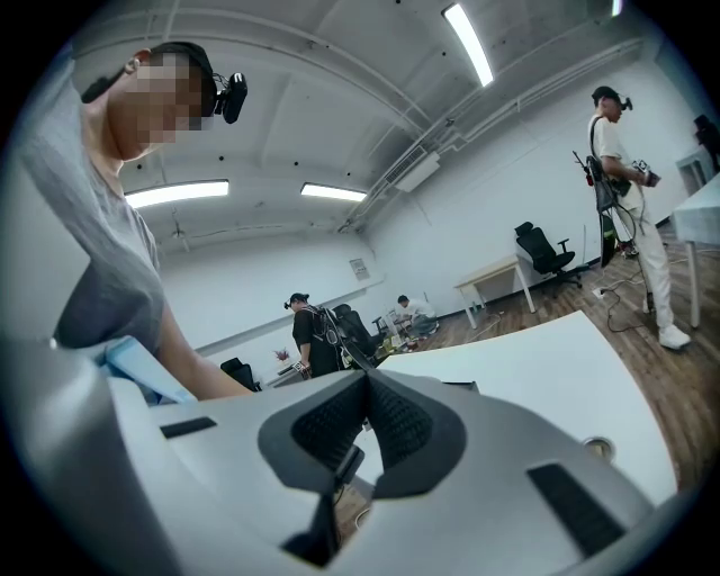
(1) If you measured from the camera, would the surface at (447, 324) or the surface at (393, 233) be closer?
Solution: The surface at (447, 324)
(2) As seen in the photo, which lies farther from the camera: the surface at (254, 271) or the surface at (358, 270)?
Solution: The surface at (358, 270)
(3) Guess how far the surface at (230, 222) is from the lens.
Solution: 2.21 m
(4) What is the direct line distance between the surface at (447, 324) and the surface at (358, 270)?
Solution: 2.24 m
(5) Give the depth of the surface at (351, 197) relative to the camera.
Solution: 2.49 m
